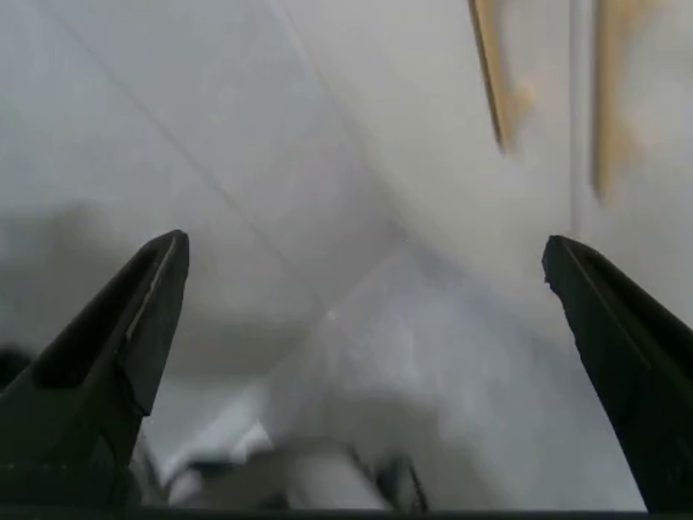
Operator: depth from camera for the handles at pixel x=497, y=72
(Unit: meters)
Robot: 0.309 meters
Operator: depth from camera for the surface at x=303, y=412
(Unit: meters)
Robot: 0.945 meters
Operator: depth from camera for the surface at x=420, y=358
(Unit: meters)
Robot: 0.896 meters
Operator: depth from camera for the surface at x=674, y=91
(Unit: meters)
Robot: 0.247 meters
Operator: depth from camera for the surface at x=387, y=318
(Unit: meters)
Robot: 0.966 meters
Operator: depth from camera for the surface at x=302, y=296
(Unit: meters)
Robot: 0.945 meters
